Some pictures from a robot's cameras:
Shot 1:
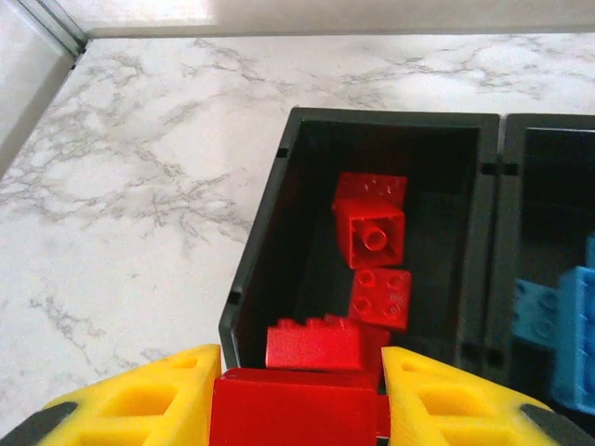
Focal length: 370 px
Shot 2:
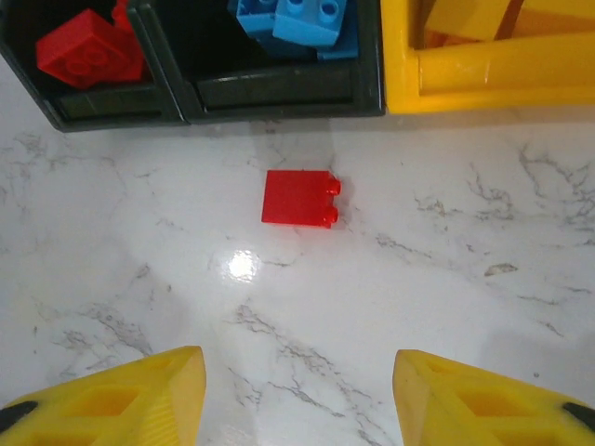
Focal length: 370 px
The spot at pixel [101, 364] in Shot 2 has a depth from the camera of 26.2 centimetres.
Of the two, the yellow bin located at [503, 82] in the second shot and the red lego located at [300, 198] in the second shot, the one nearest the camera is the yellow bin.
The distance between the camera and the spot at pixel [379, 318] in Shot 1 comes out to 20.1 centimetres.
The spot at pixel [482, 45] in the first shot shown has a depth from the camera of 30.6 centimetres.
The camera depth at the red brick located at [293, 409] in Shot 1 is 7.2 centimetres.
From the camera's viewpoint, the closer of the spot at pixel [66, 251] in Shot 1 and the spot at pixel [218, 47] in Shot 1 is the spot at pixel [66, 251] in Shot 1.
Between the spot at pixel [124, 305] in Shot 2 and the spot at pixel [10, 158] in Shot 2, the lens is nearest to the spot at pixel [124, 305] in Shot 2.
